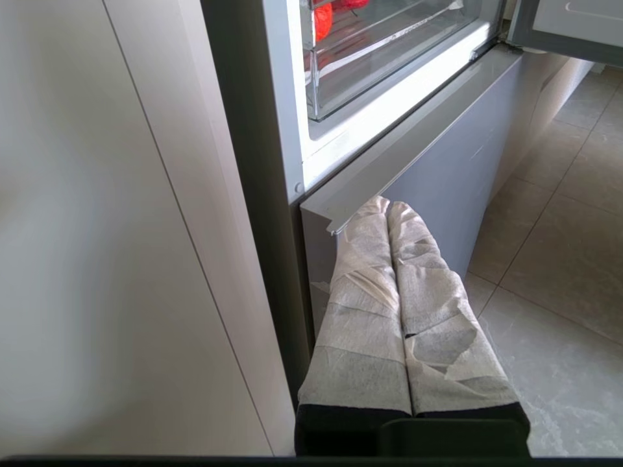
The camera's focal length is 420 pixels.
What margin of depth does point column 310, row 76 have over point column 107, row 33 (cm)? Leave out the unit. 16.1
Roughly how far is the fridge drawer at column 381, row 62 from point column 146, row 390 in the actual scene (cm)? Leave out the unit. 46.4
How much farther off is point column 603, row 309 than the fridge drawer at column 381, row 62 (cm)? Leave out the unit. 67.5
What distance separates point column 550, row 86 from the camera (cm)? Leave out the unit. 144.2
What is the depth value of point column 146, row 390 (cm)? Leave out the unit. 41.6
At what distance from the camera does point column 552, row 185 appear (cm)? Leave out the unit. 161.8
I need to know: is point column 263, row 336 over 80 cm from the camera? no
